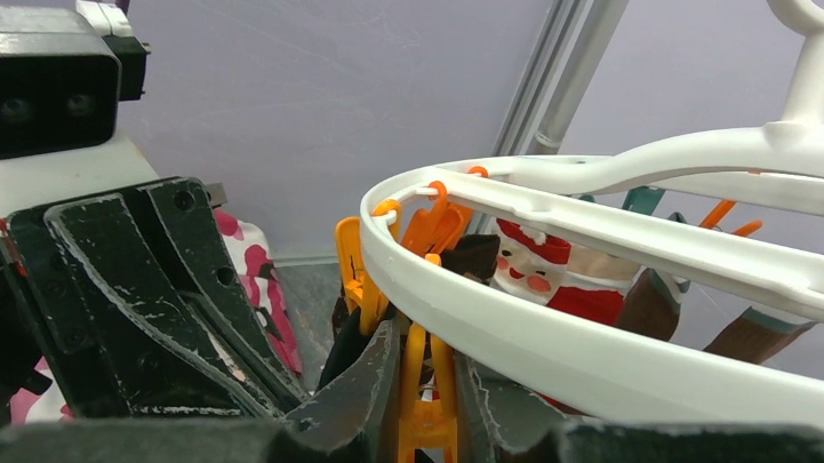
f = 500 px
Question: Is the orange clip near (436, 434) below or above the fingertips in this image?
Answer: below

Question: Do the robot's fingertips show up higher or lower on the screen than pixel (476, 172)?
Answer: lower

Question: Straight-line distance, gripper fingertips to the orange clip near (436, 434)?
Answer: 3.2 cm

